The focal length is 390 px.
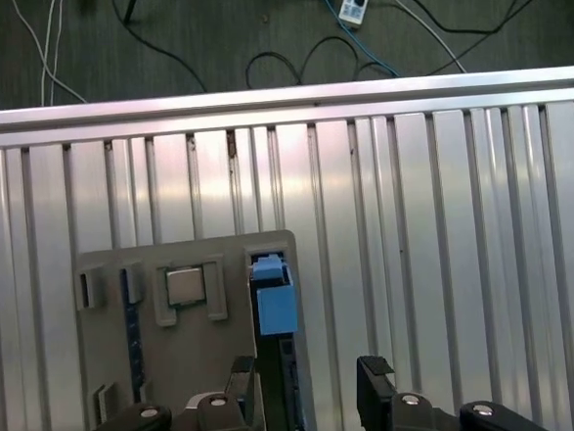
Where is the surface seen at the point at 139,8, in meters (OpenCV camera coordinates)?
(-0.471, -0.659, 1.231)

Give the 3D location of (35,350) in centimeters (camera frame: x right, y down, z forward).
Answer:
(-24.0, 12.9, 36.3)

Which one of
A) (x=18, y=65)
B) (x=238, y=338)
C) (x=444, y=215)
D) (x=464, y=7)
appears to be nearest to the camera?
(x=238, y=338)

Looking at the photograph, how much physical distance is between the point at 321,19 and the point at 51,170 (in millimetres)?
1119

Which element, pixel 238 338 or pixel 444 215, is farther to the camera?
pixel 444 215

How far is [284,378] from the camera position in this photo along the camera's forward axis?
22.0 centimetres

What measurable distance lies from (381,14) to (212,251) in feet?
3.944

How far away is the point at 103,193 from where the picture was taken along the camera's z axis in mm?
374

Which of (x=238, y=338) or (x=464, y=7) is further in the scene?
(x=464, y=7)

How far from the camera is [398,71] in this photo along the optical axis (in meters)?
1.272

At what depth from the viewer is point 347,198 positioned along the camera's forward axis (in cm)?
38.6

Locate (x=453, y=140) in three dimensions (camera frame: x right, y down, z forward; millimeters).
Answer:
(168, -76, 394)

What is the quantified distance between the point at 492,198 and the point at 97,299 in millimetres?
393

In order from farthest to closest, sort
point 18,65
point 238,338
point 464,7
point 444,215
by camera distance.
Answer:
point 464,7 → point 18,65 → point 444,215 → point 238,338

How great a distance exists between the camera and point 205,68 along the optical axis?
1.234 m

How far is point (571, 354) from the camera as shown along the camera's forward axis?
1.276 ft

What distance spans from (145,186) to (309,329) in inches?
8.34

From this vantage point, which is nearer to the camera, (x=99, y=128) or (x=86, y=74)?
(x=99, y=128)

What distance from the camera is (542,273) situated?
0.391 m

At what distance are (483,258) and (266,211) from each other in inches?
8.81

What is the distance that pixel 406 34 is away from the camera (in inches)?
50.31

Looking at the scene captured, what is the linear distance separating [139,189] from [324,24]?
1.096m

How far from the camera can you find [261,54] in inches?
49.04
